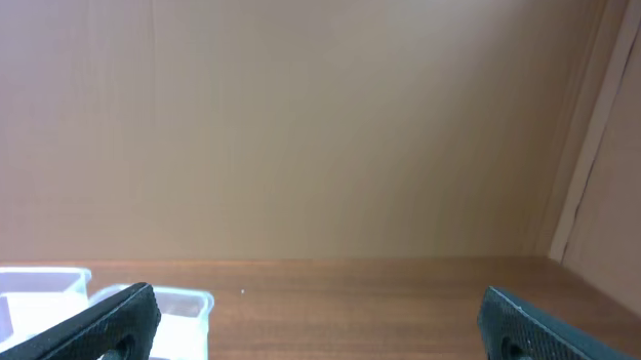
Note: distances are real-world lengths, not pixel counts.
### What's the distance between pixel 179,204 and pixel 121,267?
About 15.2 cm

### If I'm looking through this camera, how far away is pixel 381,322?
About 47.5 cm

### the depth at pixel 121,267?
About 59.3 cm

### How far does the camera sit from pixel 166,194?
About 59.8 cm

### what depth is pixel 301,32 at
About 53.5 cm

